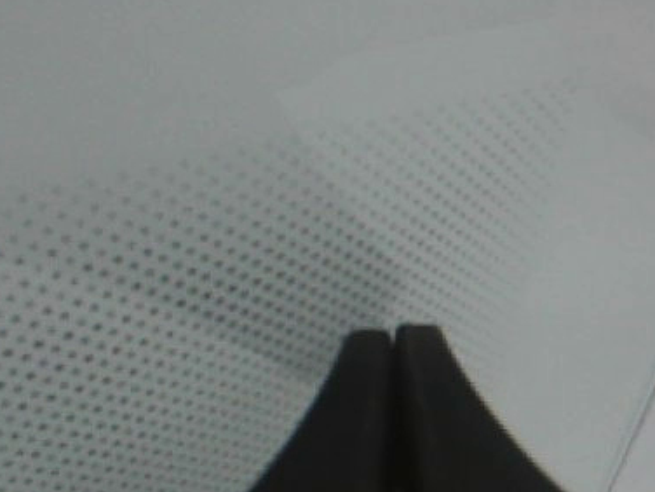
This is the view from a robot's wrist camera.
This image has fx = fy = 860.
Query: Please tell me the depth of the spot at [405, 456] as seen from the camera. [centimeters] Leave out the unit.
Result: 10
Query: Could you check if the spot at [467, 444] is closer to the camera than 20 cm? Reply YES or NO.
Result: YES
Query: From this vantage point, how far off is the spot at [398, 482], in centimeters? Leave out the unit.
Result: 10
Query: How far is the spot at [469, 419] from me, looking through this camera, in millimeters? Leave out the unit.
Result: 92
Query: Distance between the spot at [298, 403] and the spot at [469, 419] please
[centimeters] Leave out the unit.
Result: 6
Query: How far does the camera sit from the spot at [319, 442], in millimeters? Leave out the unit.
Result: 90
